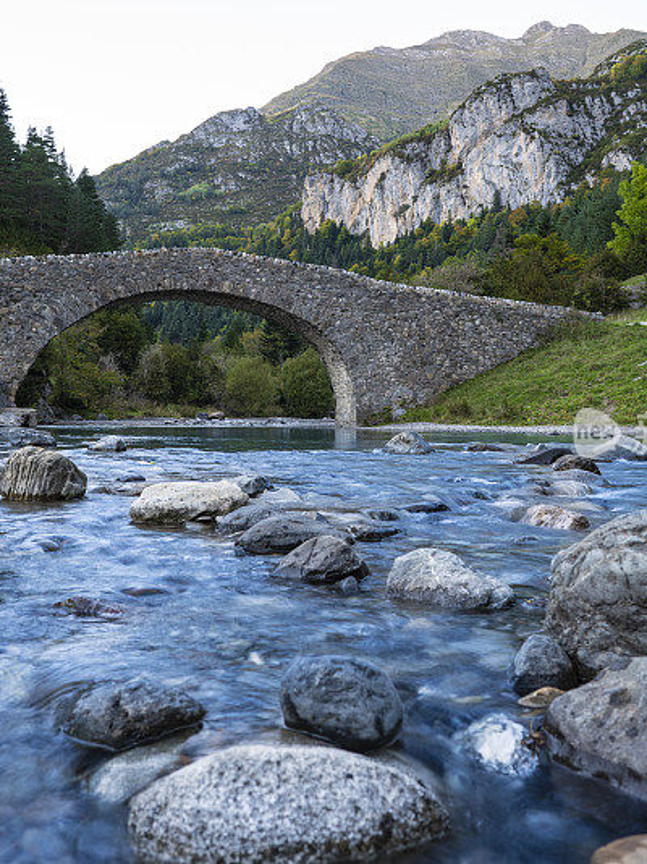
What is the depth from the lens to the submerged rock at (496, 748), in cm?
242.0
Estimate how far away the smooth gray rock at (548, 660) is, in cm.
287.5
